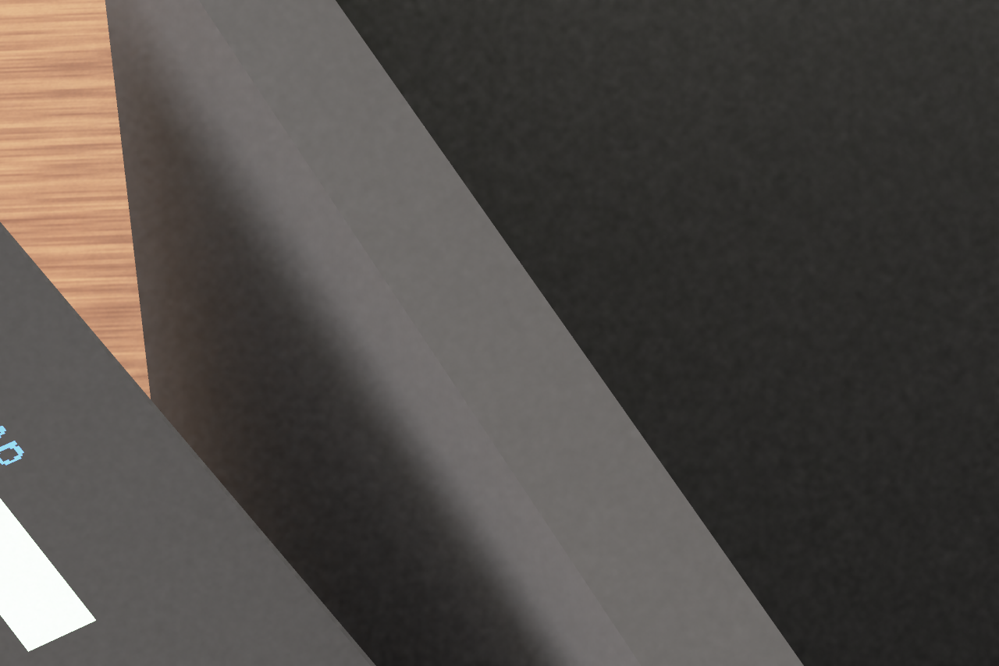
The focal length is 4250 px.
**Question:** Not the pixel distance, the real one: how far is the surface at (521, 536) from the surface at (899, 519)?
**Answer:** 8.3 in

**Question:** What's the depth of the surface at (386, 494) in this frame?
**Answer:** 18.5 in

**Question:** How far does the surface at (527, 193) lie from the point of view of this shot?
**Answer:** 21.8 in

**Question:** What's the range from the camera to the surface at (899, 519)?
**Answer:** 24.8 in

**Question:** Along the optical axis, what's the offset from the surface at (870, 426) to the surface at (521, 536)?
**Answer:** -7.4 in

